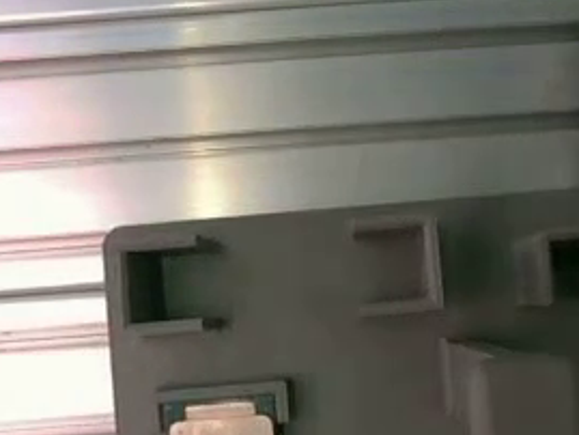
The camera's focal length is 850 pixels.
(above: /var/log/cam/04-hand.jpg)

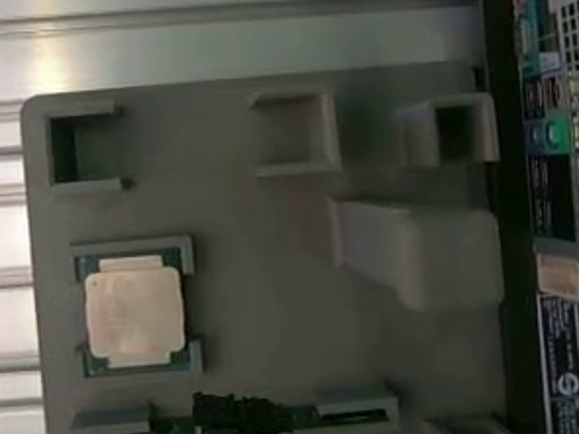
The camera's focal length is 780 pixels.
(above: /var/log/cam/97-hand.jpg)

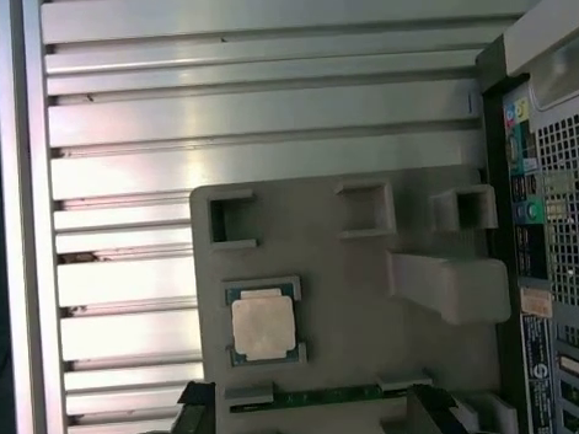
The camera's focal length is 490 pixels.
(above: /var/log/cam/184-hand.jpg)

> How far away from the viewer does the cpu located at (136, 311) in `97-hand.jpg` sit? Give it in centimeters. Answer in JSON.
{"answer_cm": 34.7}
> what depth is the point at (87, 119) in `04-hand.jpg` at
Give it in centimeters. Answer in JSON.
{"answer_cm": 38.5}
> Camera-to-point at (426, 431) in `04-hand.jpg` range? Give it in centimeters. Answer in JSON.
{"answer_cm": 35.5}
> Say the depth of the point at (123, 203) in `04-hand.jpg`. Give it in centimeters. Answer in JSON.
{"answer_cm": 38.0}
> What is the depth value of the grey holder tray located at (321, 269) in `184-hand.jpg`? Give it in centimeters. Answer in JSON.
{"answer_cm": 35.7}
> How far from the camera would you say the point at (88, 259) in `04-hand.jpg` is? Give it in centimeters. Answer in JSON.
{"answer_cm": 38.0}
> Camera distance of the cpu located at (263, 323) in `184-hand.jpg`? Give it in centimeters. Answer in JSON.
{"answer_cm": 33.9}
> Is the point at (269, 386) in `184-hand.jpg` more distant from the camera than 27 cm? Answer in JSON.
{"answer": true}
